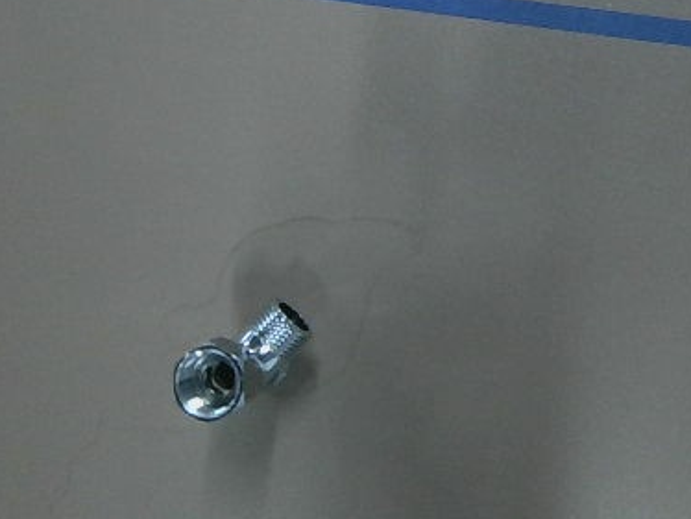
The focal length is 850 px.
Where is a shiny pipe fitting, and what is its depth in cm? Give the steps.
Pixel: (218, 372)
Endpoints: (176, 399), (309, 331)
Size in pixels = √((309 − 176)² + (399 − 331)²) = 149 px
Actual size ≈ 4.9 cm
Depth = focal length × actual size ÷ size in pixels = 850 × 4.9 ÷ 149 = 28.0 cm
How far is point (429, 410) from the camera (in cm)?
32.8
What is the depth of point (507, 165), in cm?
33.4
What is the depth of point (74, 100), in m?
0.35
